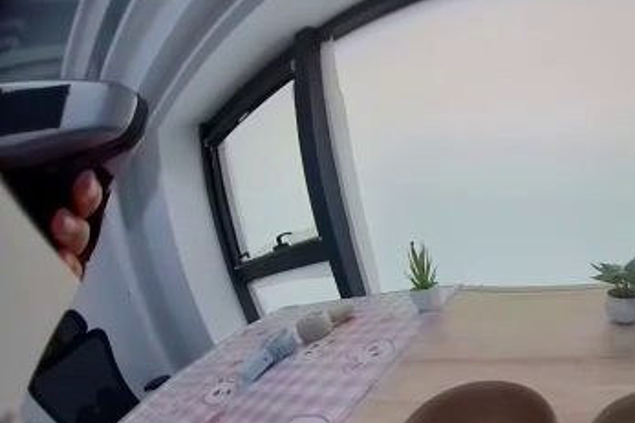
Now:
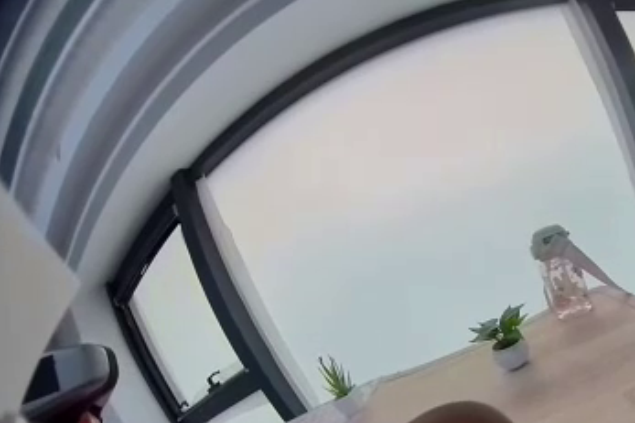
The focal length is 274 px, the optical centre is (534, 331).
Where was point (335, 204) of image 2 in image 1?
[463, 102]
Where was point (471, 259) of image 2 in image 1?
[584, 202]
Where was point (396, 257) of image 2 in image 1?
[508, 174]
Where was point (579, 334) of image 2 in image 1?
out of view
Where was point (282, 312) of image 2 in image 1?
[374, 194]
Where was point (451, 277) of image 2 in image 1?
[557, 213]
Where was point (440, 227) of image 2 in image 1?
[563, 160]
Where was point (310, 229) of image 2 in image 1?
[429, 120]
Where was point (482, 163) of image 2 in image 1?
[628, 110]
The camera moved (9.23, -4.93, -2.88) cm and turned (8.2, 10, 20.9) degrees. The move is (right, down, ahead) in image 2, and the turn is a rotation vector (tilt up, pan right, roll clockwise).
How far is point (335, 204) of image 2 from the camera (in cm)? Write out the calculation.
Same point in image 1: (463, 102)
Lens distortion: too large to triangulate
Depth by eye ≈ 77.7 cm
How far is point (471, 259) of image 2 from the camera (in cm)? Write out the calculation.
Same point in image 1: (584, 202)
Lens distortion: too large to triangulate
Depth by eye ≈ 91.8 cm
